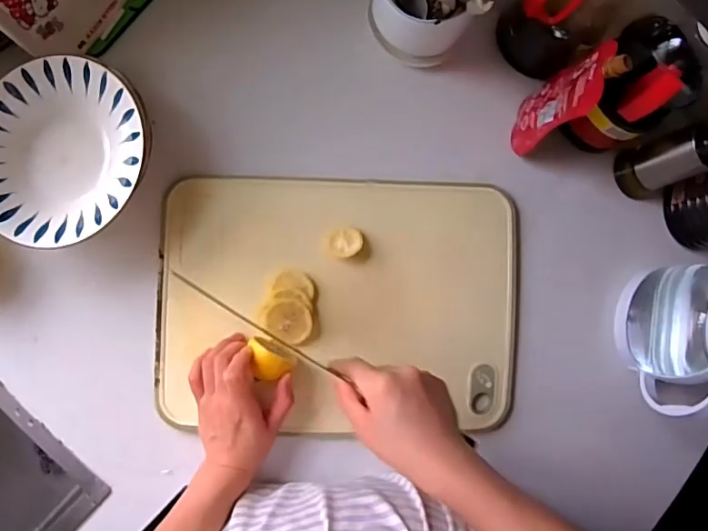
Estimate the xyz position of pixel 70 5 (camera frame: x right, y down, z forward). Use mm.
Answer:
(-323, -304, 541)

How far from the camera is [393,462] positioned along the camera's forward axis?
423mm

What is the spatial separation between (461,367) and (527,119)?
284 millimetres

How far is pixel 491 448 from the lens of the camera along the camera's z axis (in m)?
0.64

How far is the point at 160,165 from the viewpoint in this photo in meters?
0.57

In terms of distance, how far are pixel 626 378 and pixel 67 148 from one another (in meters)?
0.69

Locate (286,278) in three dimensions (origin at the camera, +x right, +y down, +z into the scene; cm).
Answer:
(-7.0, 1.3, 57.7)

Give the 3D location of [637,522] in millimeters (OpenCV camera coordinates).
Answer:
(408, 358, 650)

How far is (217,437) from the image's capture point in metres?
0.53

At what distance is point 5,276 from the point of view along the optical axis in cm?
54.6

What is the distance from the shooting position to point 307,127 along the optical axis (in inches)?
24.03

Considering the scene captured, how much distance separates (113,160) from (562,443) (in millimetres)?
612

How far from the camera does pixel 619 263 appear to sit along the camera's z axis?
2.081 feet

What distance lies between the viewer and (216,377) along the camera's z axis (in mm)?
518

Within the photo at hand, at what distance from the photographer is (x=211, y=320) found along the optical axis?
1.867ft
